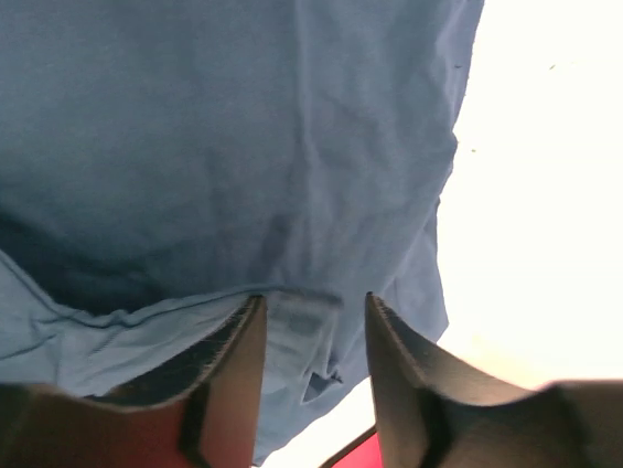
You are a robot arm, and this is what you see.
depth at the spot at pixel column 234, row 274: 21.1 cm.
nearer of the spot at pixel column 407, row 259 and the shirt @ column 301, row 144: The shirt @ column 301, row 144.
the spot at pixel column 444, row 386 depth (from camera): 7.1 cm.
